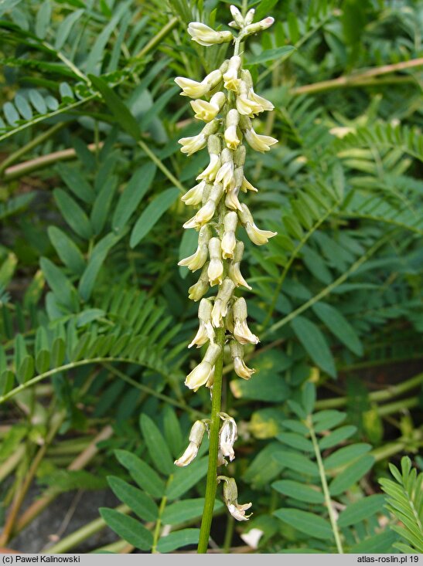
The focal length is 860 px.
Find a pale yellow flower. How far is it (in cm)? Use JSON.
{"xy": [207, 35], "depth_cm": 25.4}
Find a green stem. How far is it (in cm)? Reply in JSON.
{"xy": [213, 447], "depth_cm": 23.8}
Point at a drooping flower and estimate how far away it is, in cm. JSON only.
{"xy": [203, 368], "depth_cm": 23.9}
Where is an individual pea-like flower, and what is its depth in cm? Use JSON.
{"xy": [192, 444], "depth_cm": 24.9}
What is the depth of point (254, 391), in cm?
37.6
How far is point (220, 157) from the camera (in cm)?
24.0
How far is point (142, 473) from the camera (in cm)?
32.0
